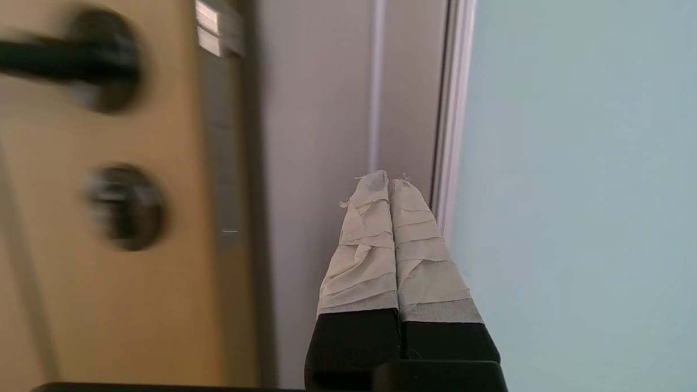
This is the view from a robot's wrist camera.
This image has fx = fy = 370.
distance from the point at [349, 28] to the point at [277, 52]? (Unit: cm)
The distance of the point at [349, 28] from the point at [277, 52] is about 6.0 centimetres.
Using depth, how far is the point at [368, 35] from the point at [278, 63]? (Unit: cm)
Between the point at [368, 35] and the point at [278, 63], the distance is 7.4 centimetres.
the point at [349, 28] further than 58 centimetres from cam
No
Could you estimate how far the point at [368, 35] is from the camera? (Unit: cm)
Measured from the camera, the point at [368, 35] is 27.6 centimetres away.
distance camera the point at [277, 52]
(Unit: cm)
The image puts the point at [277, 52] at a depth of 29.4 centimetres.
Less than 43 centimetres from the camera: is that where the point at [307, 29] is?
Yes
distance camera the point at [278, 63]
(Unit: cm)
Relative to the camera, the point at [278, 63] sits at a depth of 29.5 centimetres.
